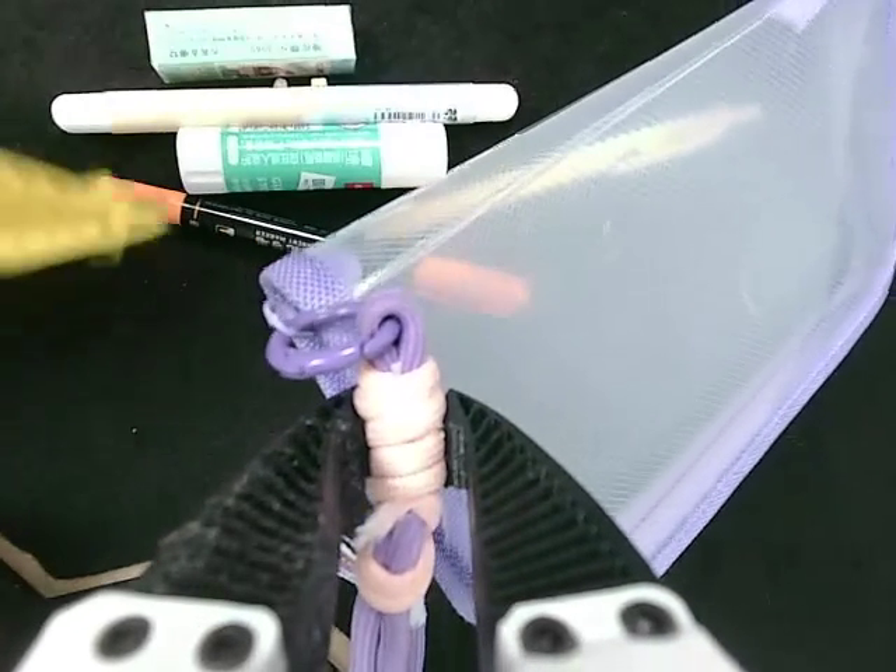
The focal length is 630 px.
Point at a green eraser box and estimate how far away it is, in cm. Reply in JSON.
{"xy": [249, 41], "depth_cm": 19.5}
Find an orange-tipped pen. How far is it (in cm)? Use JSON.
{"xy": [238, 219], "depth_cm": 20.3}
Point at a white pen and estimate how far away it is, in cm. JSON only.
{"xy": [282, 107], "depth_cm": 20.1}
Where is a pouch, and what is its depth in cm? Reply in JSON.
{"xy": [671, 238], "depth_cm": 21.2}
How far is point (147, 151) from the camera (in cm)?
20.4
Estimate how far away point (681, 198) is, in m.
0.21
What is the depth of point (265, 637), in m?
0.07
